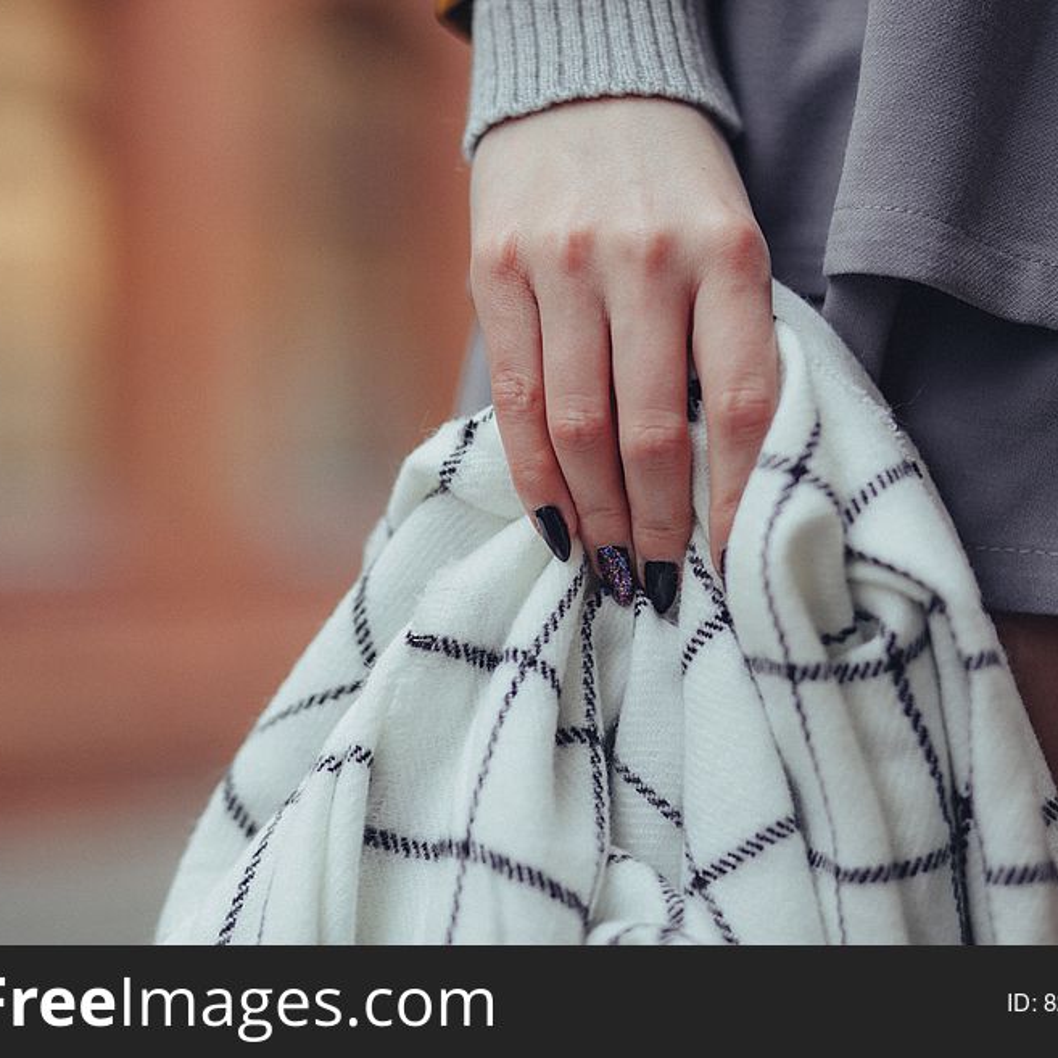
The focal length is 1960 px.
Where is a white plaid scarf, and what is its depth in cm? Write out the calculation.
Location: (654, 725)
Edges: (223, 783), (1008, 680)
Span in the image = sqrt((1008 - 223)**2 + (783 - 680)**2) = 792 px
Physical span ~ 24.0 cm
Depth = focal length * physical span / span in the image = 1960 * 24.0 / 792 = 59.4 cm
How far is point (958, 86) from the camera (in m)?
0.616
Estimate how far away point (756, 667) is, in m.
0.577
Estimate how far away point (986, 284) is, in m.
0.616
